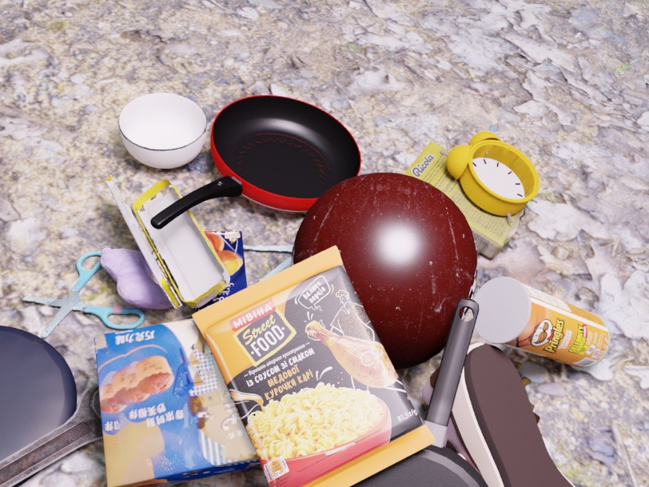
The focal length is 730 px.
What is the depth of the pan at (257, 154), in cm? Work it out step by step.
Edges: (153, 223), (360, 153)
True size across the view ≈ 28.9 cm
Apparent size = √((360 − 153)² + (223 − 153)²) = 219 px
Distance = focal length × true size ÷ apparent size = 730 × 28.9 ÷ 219 = 96.3 cm
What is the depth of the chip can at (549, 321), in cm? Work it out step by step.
Edges: (474, 299), (609, 336)
True size across the view ≈ 16.9 cm
Apparent size = √((609 − 474)² + (336 − 299)²) = 140 px
Distance = focal length × true size ÷ apparent size = 730 × 16.9 ÷ 140 = 88.1 cm
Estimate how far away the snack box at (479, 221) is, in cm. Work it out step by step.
Edges: (414, 161), (508, 240)
True size across the view ≈ 18.1 cm
Apparent size = √((508 − 414)² + (240 − 161)²) = 123 px
Distance = focal length × true size ÷ apparent size = 730 × 18.1 ÷ 123 = 107.4 cm
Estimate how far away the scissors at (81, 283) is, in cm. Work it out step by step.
Edges: (27, 302), (98, 251)
True size across the view ≈ 10.3 cm
Apparent size = √((98 − 27)² + (302 − 251)²) = 87 px
Distance = focal length × true size ÷ apparent size = 730 × 10.3 ÷ 87 = 86.4 cm
